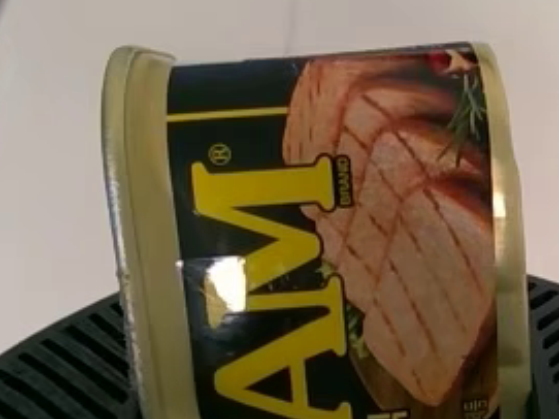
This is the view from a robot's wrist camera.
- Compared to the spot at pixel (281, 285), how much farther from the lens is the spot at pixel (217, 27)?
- Around 31.3 cm, I think.
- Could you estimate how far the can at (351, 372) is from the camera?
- The can at (351, 372) sits about 9.4 cm away.
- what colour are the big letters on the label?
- the big letters are yellow.
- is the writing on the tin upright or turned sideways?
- it's turned sideways.
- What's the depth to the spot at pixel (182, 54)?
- Around 39.9 cm.
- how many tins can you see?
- there's just one tin.
